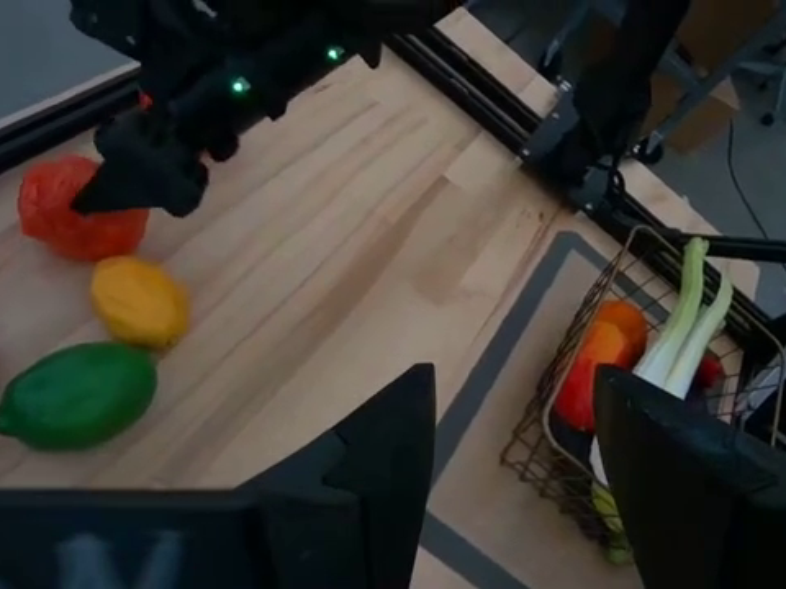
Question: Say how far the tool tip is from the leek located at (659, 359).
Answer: About 36.6 centimetres.

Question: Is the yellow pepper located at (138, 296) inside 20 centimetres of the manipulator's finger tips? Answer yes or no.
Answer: No.

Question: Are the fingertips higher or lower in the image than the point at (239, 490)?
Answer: Higher.

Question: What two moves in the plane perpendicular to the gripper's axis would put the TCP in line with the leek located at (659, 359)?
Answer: Right: 14.6 centimetres, down: 14.3 centimetres.

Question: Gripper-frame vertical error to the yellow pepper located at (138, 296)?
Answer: Down: 7.0 centimetres.

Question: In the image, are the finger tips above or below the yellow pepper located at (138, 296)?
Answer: Below.

